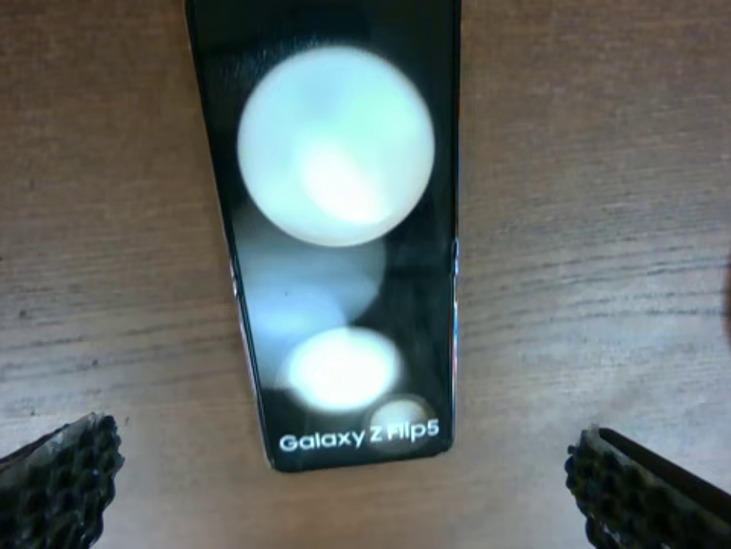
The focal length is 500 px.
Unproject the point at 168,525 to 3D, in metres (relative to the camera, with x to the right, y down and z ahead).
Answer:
(-0.081, 0.103, 0.201)

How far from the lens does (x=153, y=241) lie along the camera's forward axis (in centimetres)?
15.4

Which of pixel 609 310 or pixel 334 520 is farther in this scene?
pixel 334 520

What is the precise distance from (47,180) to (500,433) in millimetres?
182

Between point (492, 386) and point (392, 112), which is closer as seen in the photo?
point (392, 112)

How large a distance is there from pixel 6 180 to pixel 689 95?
0.680 ft

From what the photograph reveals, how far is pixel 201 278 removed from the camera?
16.0 cm

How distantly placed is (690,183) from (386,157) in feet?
0.338

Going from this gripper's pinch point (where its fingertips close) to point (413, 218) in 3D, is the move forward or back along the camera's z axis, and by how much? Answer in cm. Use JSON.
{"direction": "forward", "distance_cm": 5.7}

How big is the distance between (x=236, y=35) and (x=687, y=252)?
16.2 cm

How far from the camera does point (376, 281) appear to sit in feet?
0.521

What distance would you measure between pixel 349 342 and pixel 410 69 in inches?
3.41

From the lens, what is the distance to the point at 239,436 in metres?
0.186

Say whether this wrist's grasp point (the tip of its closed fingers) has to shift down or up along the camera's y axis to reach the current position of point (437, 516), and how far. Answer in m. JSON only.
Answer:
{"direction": "down", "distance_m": 0.070}

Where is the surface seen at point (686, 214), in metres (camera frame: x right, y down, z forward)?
(0.108, -0.020, 0.167)

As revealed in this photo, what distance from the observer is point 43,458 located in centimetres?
7.4

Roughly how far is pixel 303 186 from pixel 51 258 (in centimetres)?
8.4

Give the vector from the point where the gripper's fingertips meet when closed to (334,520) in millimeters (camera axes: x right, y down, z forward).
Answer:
(-10, 70, 113)

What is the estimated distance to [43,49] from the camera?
0.429ft

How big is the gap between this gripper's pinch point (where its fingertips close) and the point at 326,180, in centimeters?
7.9

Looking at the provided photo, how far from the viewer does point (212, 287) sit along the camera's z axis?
16.2 cm

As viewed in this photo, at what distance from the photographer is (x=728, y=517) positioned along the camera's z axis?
64mm

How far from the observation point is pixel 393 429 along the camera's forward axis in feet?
0.599

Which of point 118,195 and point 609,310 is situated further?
point 609,310

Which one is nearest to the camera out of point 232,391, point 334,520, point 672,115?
point 672,115

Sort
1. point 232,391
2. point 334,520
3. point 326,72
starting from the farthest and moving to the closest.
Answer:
point 334,520
point 232,391
point 326,72

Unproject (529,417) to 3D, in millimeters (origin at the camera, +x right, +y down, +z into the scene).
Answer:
(64, 56, 195)
